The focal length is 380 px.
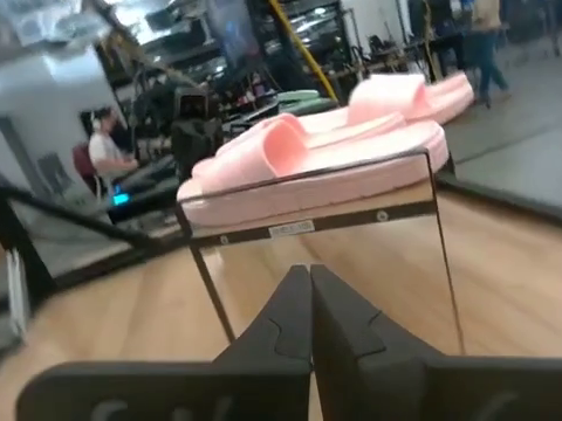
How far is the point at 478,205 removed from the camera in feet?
1.80

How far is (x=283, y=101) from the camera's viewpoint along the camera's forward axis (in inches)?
44.63

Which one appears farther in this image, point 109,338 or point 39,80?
point 39,80

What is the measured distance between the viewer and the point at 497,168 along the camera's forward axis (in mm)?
2933

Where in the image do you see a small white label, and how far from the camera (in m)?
[289, 229], 0.297 m

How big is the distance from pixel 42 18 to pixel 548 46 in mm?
6462

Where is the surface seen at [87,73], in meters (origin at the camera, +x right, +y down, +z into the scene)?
(-2.531, -1.795, 4.886)

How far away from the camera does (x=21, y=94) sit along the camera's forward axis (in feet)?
15.61

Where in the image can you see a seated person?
[108,145]

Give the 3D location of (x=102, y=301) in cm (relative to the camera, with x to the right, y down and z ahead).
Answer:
(-30.8, 15.7, 64.5)

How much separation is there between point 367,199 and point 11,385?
20.29 inches

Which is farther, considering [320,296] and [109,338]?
[109,338]

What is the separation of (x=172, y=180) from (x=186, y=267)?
0.50 meters

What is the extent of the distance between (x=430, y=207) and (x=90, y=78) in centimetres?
560.2

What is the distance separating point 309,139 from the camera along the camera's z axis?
0.43 metres

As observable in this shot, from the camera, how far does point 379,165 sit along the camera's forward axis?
26.4 centimetres

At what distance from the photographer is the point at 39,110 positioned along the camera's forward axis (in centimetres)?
484.7

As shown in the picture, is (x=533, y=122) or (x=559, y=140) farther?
(x=533, y=122)

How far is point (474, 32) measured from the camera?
15.530 ft
